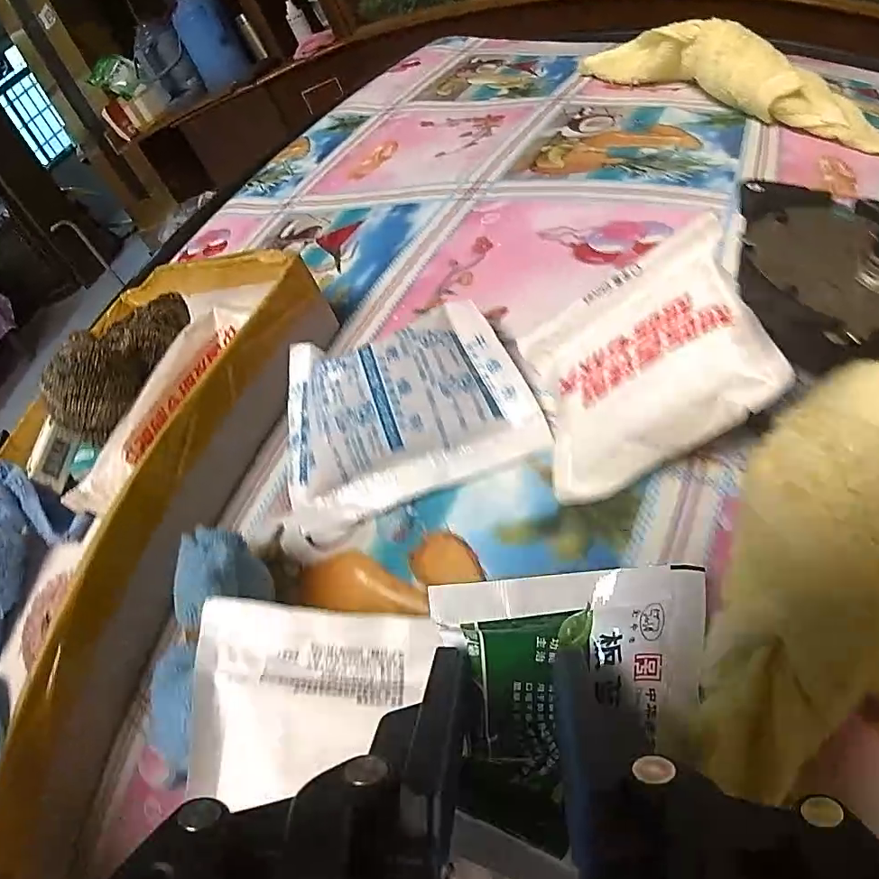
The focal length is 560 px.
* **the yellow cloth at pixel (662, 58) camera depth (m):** 0.280
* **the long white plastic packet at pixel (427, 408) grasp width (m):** 0.050
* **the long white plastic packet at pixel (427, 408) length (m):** 0.079
